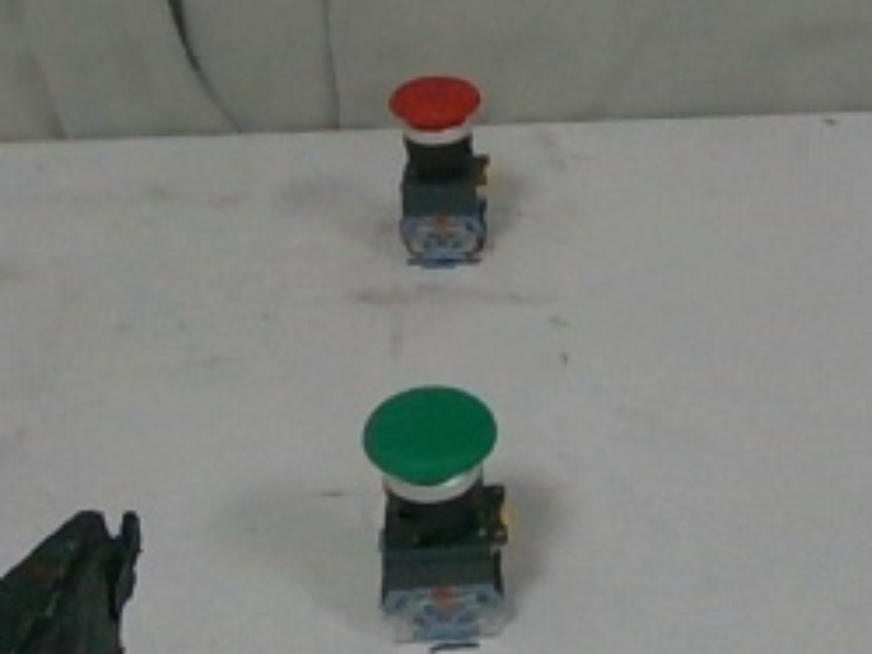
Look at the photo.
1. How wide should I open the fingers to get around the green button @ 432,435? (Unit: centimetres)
Around 4 centimeters, I'd say.
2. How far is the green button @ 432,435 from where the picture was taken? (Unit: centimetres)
Roughly 39 centimeters from the viewpoint.
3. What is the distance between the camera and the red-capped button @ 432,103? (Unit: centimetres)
Around 58 centimeters.
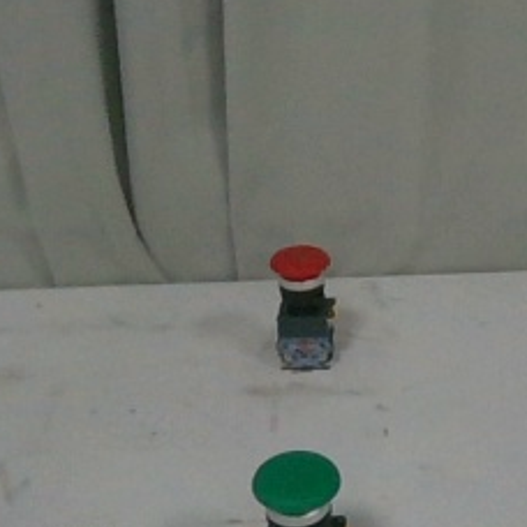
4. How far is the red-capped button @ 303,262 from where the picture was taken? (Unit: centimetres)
Roughly 58 centimeters from the viewpoint.
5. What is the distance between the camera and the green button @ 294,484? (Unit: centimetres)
Around 39 centimeters.
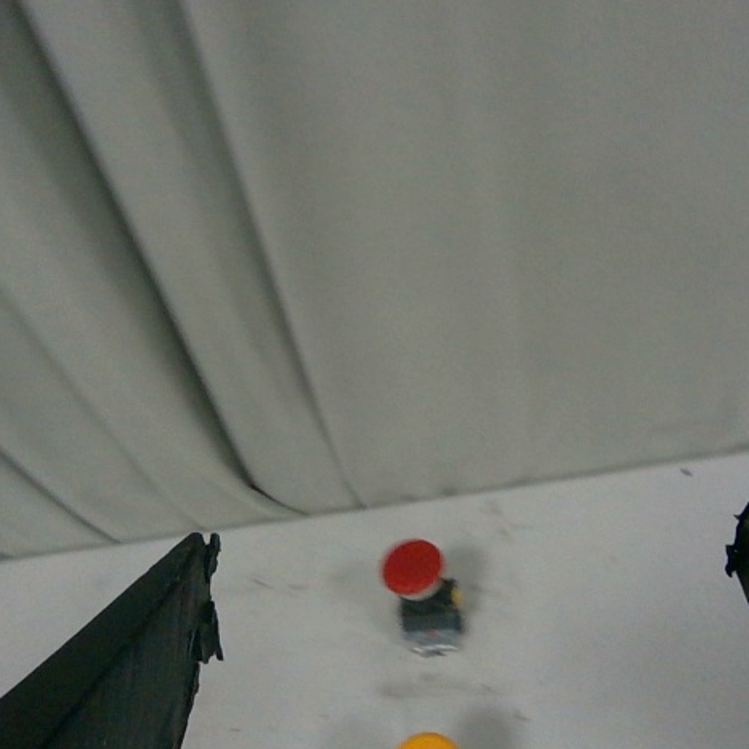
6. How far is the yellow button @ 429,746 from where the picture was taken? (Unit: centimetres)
Roughly 29 centimeters from the viewpoint.
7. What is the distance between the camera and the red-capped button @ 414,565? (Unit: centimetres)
Around 37 centimeters.
